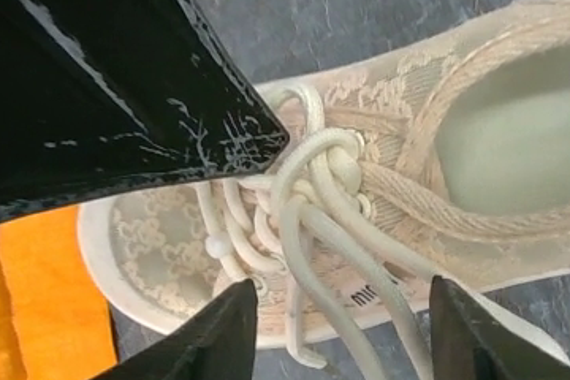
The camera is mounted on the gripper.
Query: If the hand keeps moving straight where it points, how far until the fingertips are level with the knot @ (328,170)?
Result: About 1.0 inches
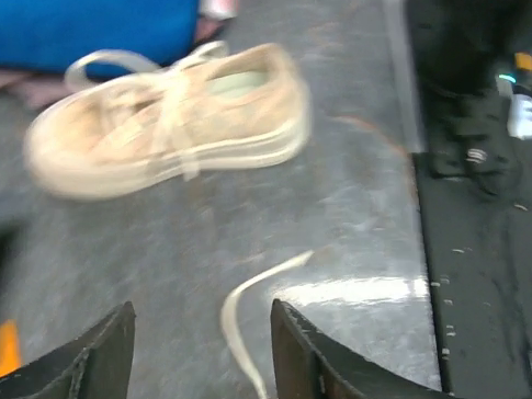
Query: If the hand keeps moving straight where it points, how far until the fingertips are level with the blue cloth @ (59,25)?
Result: About 13.3 inches
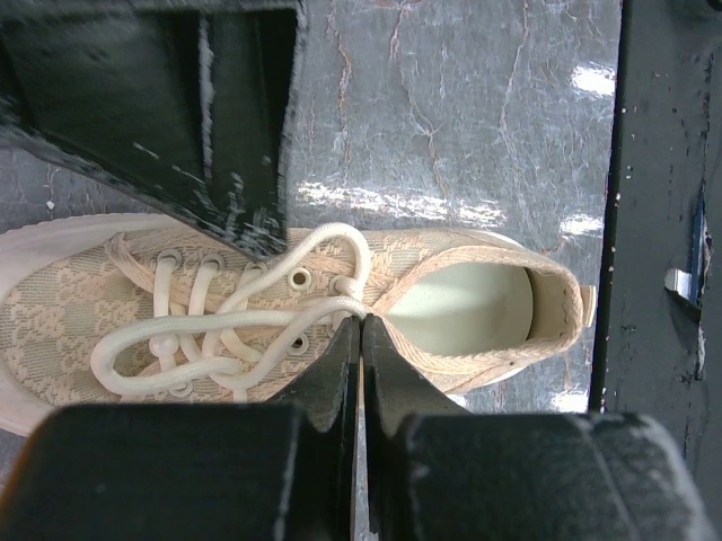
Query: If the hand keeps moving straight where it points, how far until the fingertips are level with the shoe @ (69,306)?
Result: About 0.5 inches
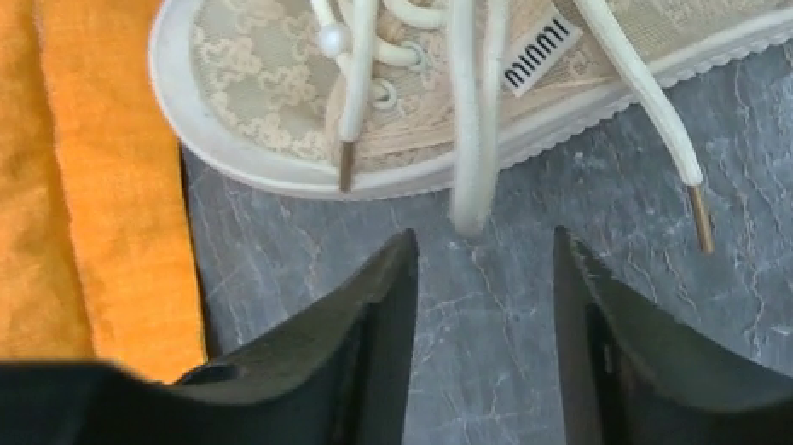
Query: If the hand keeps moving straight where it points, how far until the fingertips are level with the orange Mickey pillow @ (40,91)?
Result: About 4.0 inches
